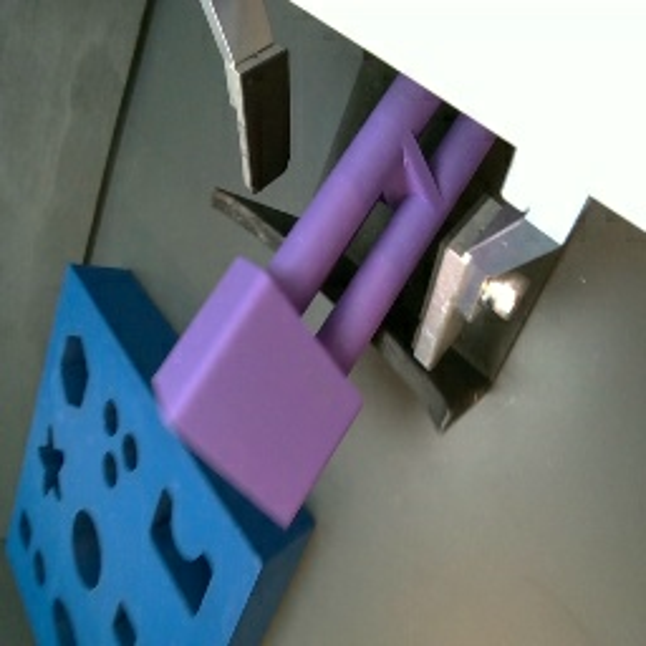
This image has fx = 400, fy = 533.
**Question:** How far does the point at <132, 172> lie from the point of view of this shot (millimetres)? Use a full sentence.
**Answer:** From where the picture was taken, the point at <132, 172> is about 334 mm away.

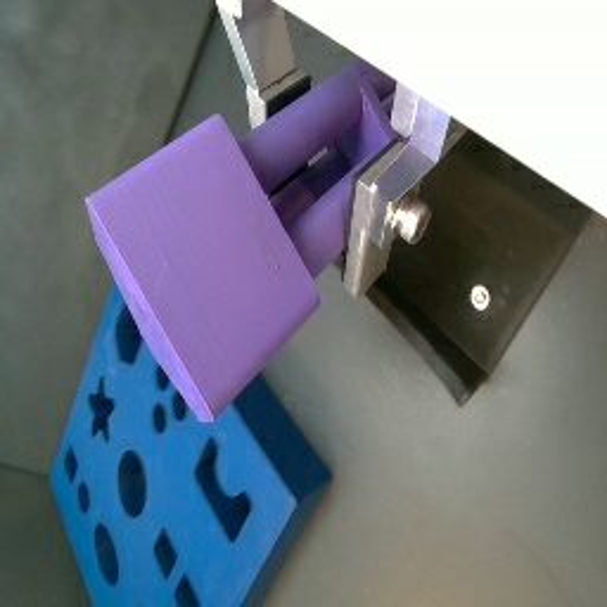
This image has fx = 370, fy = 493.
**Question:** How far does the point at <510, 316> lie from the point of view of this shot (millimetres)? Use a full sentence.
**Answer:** From where the picture was taken, the point at <510, 316> is about 204 mm away.

